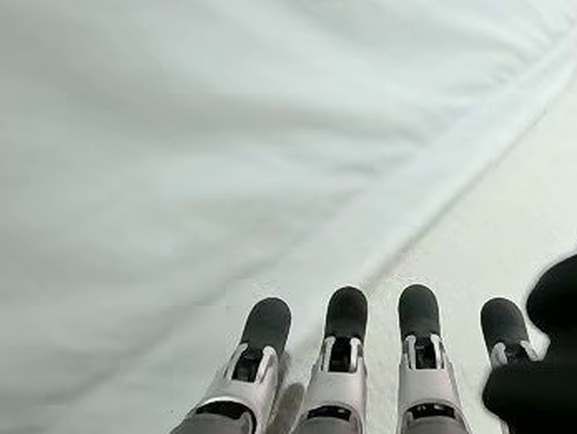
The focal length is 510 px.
The point at x=469, y=311 is at a depth of 30 centimeters.
The segment joining the point at x=345, y=236 and the point at x=153, y=130 has a length of 13 centimeters.
The segment joining the point at x=373, y=233 and the point at x=378, y=310 has a length of 5 centimeters.
The point at x=379, y=296 and the point at x=469, y=311 are 6 centimeters apart.
The distance from the camera to the point at x=373, y=233 comes out to 32 centimeters.
The point at x=379, y=296 has a depth from the camera of 29 centimeters.
